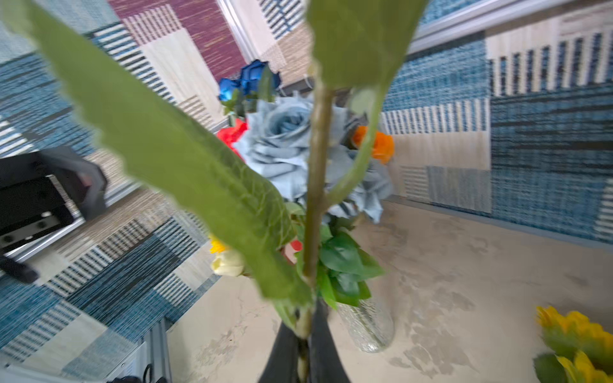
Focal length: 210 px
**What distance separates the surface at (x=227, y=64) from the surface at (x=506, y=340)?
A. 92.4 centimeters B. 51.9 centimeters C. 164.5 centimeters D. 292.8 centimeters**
A

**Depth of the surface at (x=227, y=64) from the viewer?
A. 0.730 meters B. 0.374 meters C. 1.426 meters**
A

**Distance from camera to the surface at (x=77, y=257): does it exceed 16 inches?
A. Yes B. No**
A

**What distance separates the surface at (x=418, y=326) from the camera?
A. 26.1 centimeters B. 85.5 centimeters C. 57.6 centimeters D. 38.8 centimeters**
D

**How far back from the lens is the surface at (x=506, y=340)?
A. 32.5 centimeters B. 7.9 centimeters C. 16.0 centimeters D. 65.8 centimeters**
A

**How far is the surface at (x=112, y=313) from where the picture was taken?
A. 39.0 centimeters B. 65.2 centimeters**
B

